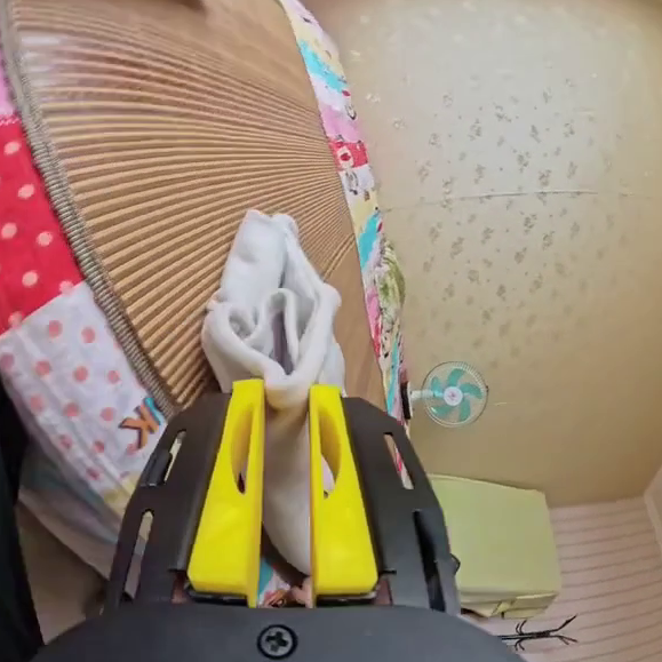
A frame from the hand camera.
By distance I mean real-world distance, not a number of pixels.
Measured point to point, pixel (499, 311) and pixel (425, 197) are 0.67 metres apart.
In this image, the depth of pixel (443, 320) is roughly 1.66 metres.
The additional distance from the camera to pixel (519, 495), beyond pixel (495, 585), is 0.51 metres.
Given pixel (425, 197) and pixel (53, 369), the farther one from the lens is pixel (425, 197).
